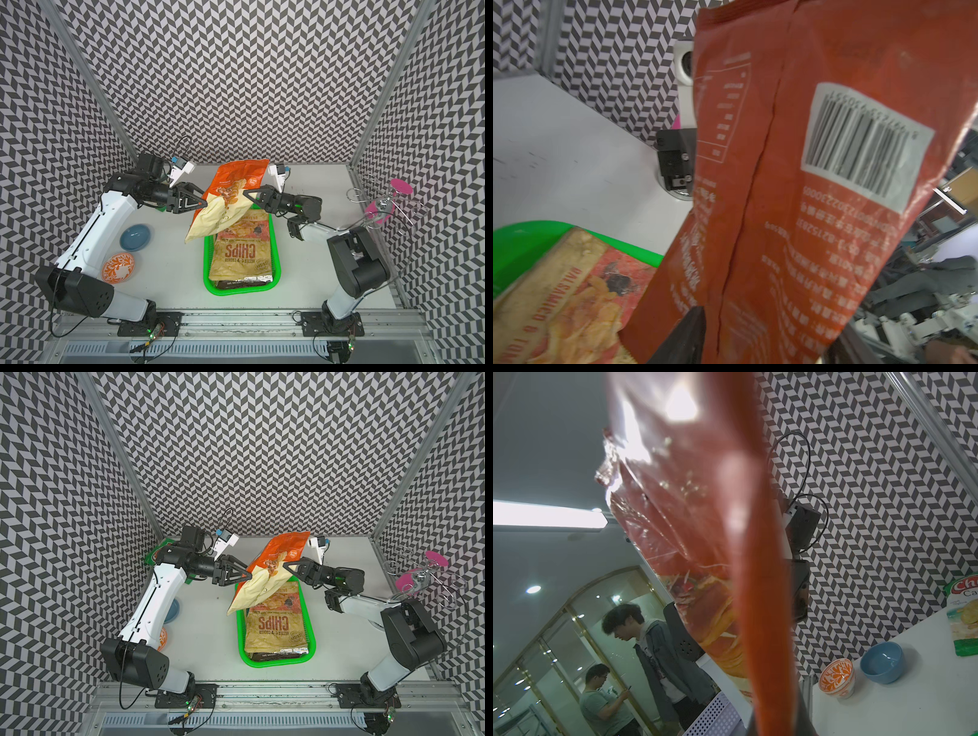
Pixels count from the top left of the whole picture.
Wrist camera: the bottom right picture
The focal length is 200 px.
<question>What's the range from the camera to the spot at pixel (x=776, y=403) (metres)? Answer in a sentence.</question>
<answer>The spot at pixel (x=776, y=403) lies at roughly 0.627 metres from the camera.</answer>
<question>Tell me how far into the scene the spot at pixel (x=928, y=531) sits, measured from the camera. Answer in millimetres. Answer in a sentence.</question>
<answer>From where the picture was taken, the spot at pixel (x=928, y=531) is about 522 millimetres away.</answer>
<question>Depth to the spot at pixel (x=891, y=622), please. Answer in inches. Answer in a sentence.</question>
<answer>Measured from the camera, the spot at pixel (x=891, y=622) is 22.8 inches away.</answer>
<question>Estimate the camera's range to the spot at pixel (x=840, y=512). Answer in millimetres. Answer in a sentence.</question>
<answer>The distance from the camera to the spot at pixel (x=840, y=512) is 597 millimetres.</answer>
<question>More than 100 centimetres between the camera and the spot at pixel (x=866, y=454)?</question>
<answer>no</answer>
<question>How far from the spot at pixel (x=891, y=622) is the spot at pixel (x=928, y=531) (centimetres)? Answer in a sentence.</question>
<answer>In the real scene, the spot at pixel (x=928, y=531) and the spot at pixel (x=891, y=622) are separated by 28.1 centimetres, point to point.</answer>
